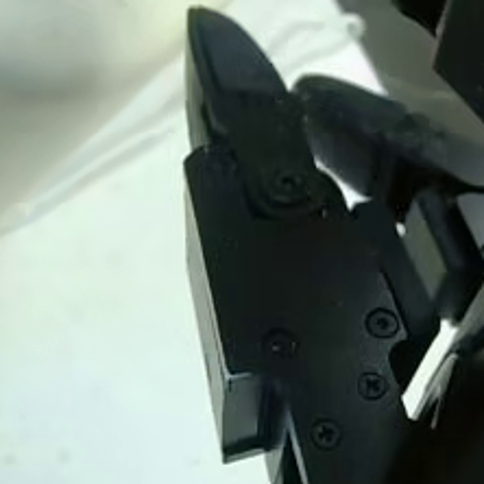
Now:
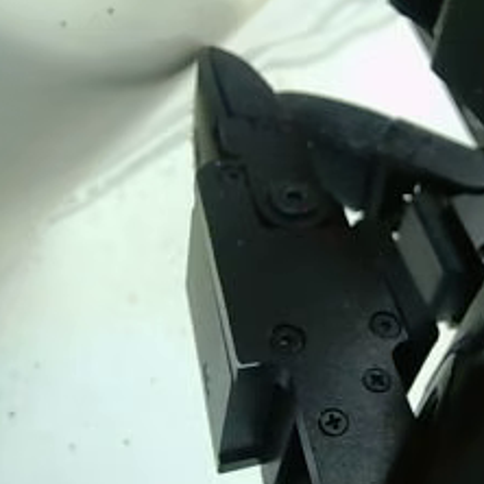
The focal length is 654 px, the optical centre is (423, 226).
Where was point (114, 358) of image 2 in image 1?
[55, 371]
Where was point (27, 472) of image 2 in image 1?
out of view
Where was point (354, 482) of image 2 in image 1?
moved
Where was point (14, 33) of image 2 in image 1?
out of view
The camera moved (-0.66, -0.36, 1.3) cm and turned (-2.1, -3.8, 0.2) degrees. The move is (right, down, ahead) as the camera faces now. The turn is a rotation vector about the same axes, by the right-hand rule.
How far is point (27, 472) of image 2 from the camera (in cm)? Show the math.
In image 1: out of view, so can't triangulate
Estimated depth ≈ 21.1 cm
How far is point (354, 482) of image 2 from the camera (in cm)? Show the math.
In image 1: it moved, so can't triangulate
Estimated depth ≈ 6.6 cm
